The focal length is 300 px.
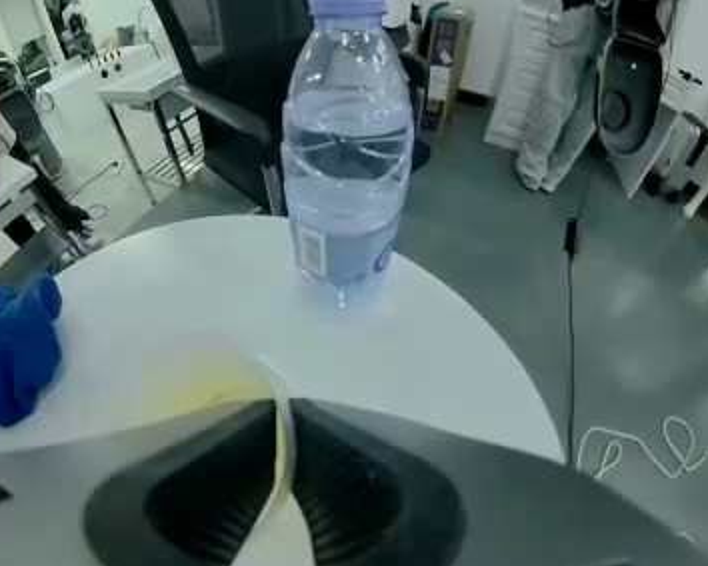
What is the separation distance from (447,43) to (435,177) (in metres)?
0.677

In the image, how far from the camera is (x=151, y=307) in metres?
0.213

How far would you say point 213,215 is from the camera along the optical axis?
1219 mm

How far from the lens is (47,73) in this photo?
252.0cm

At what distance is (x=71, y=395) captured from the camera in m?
0.160

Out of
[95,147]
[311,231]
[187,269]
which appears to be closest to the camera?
[311,231]

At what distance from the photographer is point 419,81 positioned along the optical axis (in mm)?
686

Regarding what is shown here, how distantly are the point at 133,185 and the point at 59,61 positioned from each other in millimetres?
4913

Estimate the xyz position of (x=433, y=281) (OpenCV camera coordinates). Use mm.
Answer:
(65, -1, 251)

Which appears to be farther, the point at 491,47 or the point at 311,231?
the point at 491,47

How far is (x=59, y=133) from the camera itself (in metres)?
2.017

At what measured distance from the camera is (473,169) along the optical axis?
4.912 ft

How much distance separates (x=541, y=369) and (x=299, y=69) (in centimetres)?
113.1

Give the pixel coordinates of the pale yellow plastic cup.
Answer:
(213,385)

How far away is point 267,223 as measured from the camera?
0.276 meters

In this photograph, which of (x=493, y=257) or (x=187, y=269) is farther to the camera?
(x=493, y=257)

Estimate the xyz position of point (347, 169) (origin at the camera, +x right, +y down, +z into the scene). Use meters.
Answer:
(-0.002, -0.051, 0.130)

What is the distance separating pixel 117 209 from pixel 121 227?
223 millimetres
